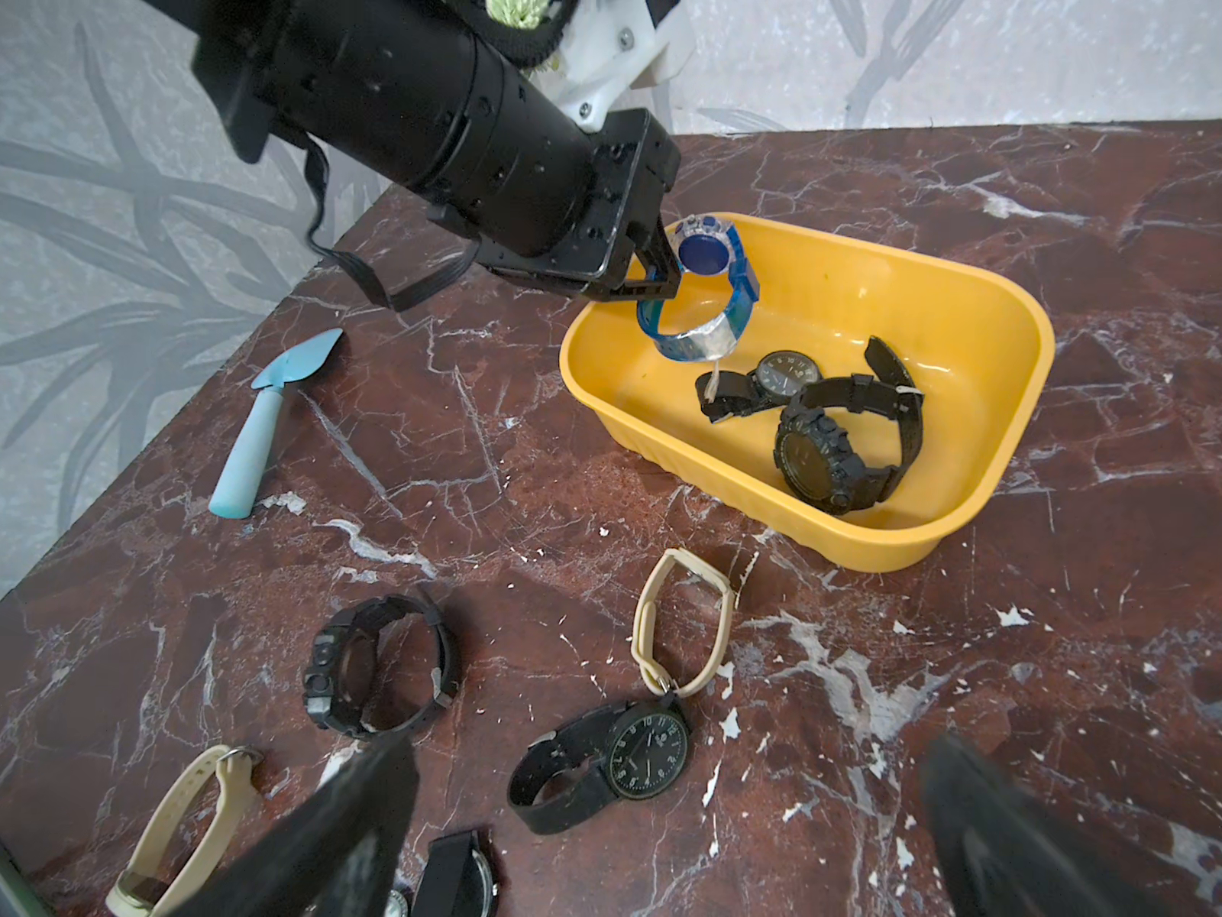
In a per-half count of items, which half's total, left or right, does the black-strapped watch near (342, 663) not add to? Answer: Right.
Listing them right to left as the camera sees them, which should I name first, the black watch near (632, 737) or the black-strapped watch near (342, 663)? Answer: The black watch.
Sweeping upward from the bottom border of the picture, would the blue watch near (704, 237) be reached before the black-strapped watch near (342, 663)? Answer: No.
